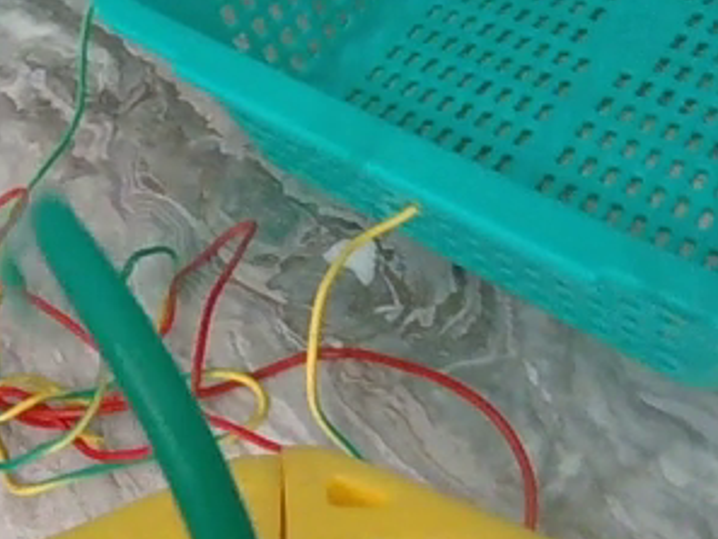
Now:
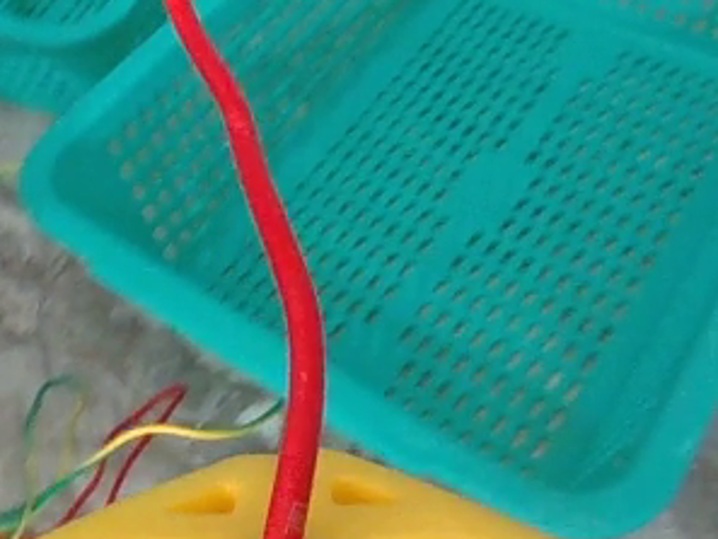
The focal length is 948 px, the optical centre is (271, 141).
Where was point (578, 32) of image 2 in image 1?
out of view
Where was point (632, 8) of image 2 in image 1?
out of view
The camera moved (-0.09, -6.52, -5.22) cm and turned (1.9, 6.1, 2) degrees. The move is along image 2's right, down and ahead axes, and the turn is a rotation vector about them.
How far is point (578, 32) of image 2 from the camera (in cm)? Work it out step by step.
Match in image 1: out of view, so can't triangulate
Depth ≈ 53.4 cm
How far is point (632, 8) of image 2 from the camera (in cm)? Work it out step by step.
Match in image 1: out of view, so can't triangulate
Depth ≈ 52.1 cm
